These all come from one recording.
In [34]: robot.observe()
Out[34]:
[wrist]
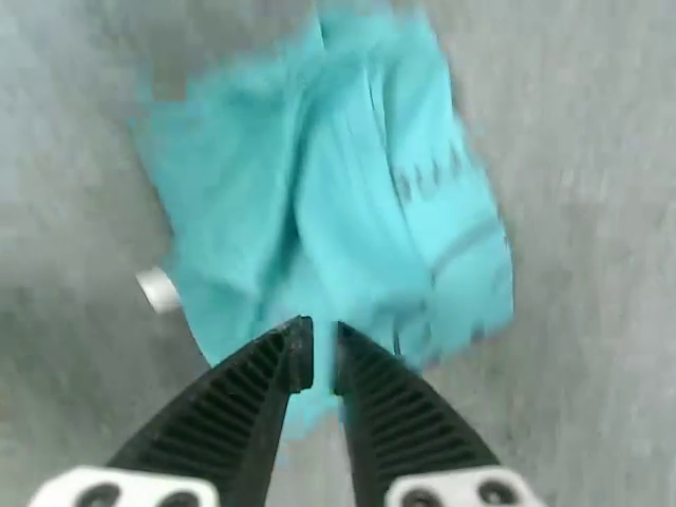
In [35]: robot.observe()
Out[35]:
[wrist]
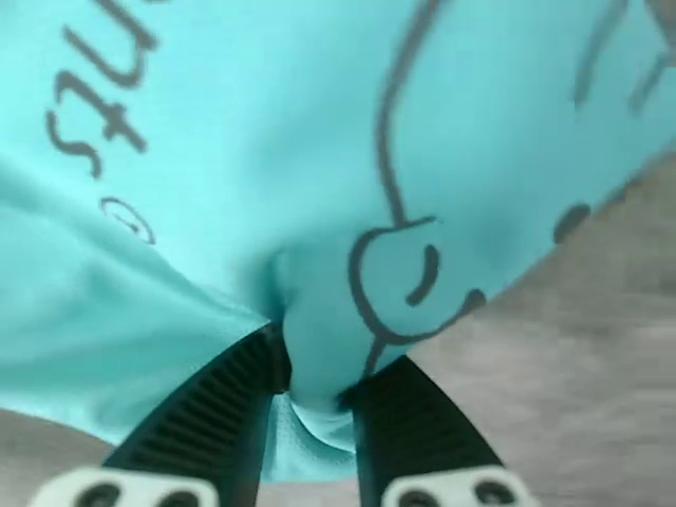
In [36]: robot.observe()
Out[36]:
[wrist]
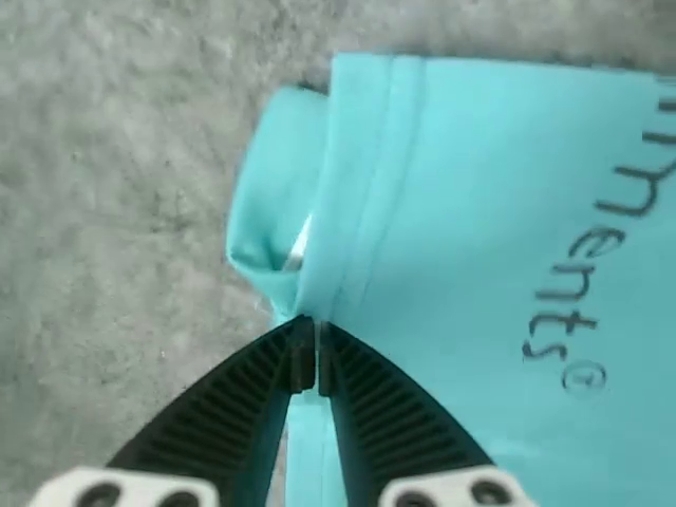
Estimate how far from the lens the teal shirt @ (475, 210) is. 12.5 cm
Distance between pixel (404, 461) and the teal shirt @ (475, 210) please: 6.7 cm
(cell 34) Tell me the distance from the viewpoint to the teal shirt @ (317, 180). 20.4 cm
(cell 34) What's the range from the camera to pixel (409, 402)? 9.7 cm
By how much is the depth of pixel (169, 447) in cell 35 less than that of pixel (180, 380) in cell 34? 14.4 cm
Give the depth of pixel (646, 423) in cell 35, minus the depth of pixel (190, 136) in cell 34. -5.2 cm
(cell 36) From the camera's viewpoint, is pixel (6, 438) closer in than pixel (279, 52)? nope
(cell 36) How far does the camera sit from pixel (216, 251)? 13.8 cm
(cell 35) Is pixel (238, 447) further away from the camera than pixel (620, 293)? nope
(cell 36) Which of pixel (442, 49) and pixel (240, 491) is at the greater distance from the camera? pixel (442, 49)
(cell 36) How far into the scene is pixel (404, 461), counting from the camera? 8.3 cm
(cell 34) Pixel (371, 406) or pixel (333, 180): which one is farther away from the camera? pixel (333, 180)
